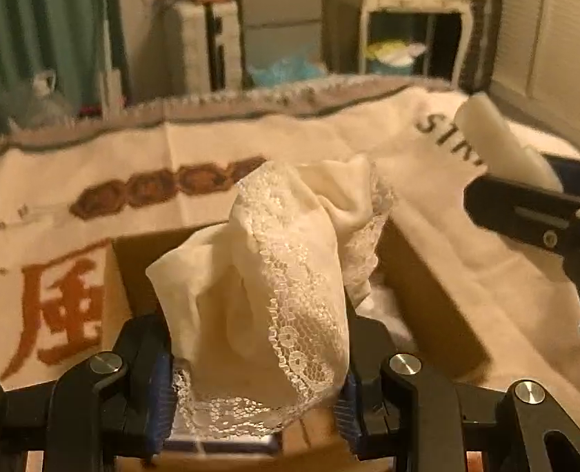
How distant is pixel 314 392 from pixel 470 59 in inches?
102.36

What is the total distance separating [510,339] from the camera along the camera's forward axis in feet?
1.16

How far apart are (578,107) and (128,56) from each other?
2.47 m

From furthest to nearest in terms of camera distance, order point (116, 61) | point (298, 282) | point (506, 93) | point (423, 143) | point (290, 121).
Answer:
point (506, 93)
point (116, 61)
point (290, 121)
point (423, 143)
point (298, 282)

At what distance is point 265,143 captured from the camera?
57.8 cm

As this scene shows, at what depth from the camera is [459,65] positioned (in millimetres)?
2179

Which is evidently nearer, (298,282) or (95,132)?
(298,282)

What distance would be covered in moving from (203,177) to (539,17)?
2437 mm

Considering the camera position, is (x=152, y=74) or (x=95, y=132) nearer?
(x=95, y=132)

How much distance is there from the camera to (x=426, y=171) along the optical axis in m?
0.50

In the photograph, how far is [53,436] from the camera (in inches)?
2.27

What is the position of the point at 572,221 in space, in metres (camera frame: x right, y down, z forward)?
(0.079, -0.001, 0.100)

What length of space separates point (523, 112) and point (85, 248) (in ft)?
8.49

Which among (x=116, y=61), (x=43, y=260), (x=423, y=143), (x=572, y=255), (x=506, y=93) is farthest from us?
(x=506, y=93)

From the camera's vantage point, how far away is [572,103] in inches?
76.23

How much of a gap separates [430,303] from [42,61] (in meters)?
2.21

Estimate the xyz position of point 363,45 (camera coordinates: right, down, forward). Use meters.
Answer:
(0.379, -0.921, 1.921)

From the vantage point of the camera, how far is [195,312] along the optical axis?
0.08 meters

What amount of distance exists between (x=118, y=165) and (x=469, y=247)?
435mm

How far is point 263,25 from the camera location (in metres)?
1.72

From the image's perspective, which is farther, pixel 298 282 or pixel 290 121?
pixel 290 121

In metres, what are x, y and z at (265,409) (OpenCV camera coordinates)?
(-0.004, 0.036, 0.083)

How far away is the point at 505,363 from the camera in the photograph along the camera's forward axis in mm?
338
